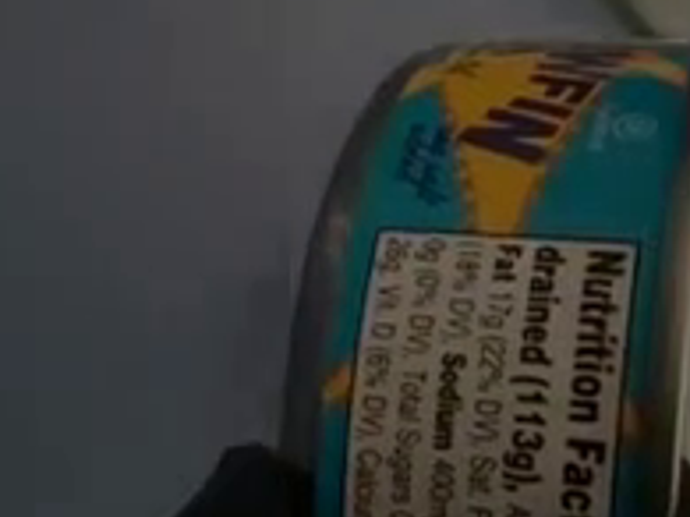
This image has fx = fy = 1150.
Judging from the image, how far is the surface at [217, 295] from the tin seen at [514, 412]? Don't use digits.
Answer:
one hundred forty-eight millimetres
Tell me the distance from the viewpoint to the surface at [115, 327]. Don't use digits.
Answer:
two hundred ten millimetres
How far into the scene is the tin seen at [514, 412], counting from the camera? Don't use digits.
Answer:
ninety millimetres
